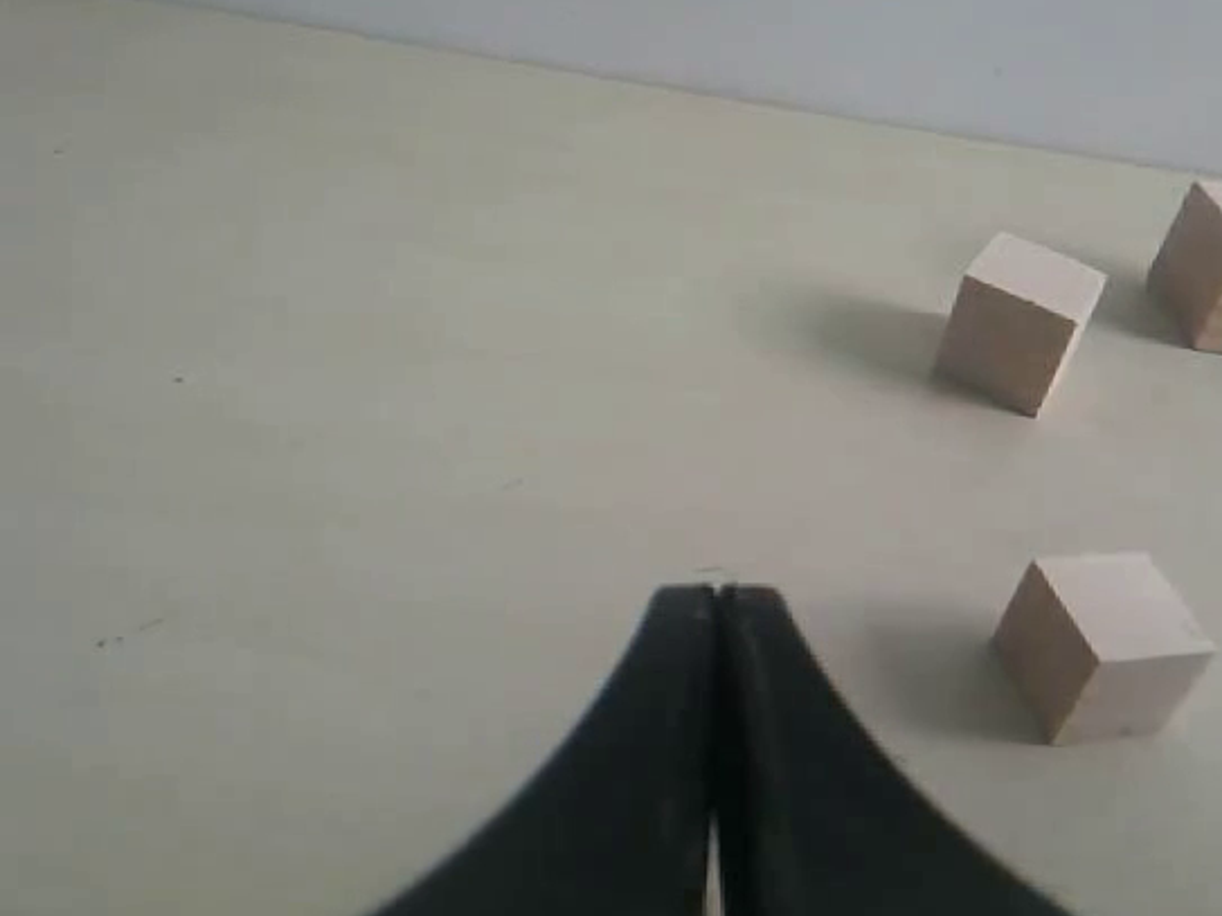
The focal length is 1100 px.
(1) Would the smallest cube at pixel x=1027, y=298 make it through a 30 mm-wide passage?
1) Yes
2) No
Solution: 2
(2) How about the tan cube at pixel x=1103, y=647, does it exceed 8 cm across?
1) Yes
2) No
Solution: 2
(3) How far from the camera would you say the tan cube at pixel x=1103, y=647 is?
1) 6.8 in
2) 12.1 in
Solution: 2
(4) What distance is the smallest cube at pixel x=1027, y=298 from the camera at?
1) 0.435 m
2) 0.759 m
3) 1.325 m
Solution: 1
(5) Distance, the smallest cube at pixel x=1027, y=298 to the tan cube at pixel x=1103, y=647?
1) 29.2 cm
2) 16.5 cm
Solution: 2
